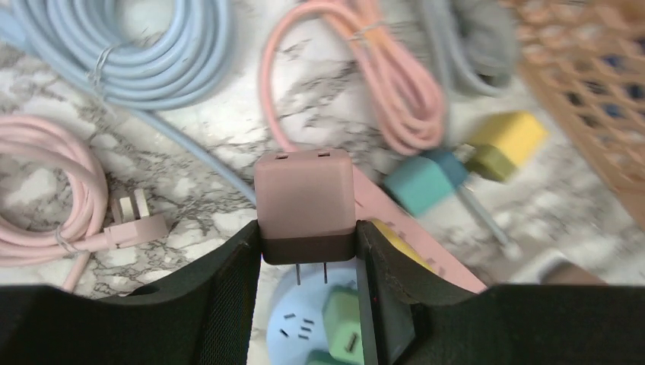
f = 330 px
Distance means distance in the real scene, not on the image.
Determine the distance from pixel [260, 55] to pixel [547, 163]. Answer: 0.236 metres
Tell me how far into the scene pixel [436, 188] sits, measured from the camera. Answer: 0.213 metres
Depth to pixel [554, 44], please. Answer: 0.202 metres
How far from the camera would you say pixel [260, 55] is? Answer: 0.226 metres
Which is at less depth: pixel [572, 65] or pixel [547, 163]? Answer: pixel [572, 65]
